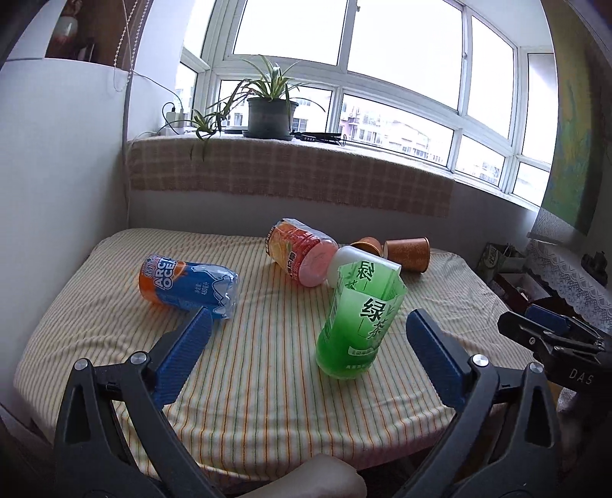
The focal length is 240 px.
1. How far off is the surface at x=297, y=328 from whoever took this picture in centimeters? Use a full sentence.
The depth of the surface at x=297, y=328 is 28.1cm.
2. How far off is the surface at x=364, y=140 from whoever took this picture in centimeters? Use a full sentence.
The depth of the surface at x=364, y=140 is 128.0cm.
3. How far off is the surface at x=503, y=277 from whoever took this picture in centimeters? Use a full sentence.
The depth of the surface at x=503, y=277 is 59.1cm.
4. How far off is the surface at x=404, y=107 from whoever took this picture in centimeters? Use a full sentence.
The depth of the surface at x=404, y=107 is 117.4cm.
5. How far off is the surface at x=116, y=259 from whoever took this picture in centimeters? Use a full sentence.
The depth of the surface at x=116, y=259 is 32.4cm.
